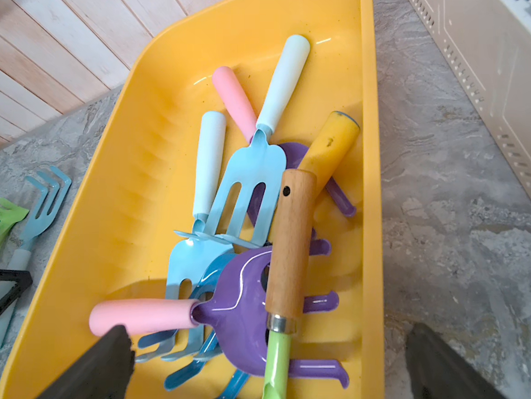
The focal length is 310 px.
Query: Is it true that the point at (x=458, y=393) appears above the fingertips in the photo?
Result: No
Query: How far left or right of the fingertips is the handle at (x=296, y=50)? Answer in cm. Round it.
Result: Right by 2cm
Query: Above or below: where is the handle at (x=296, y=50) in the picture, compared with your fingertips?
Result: Above
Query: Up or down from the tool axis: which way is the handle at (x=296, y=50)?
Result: Up
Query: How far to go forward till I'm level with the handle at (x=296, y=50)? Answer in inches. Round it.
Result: Approximately 9in
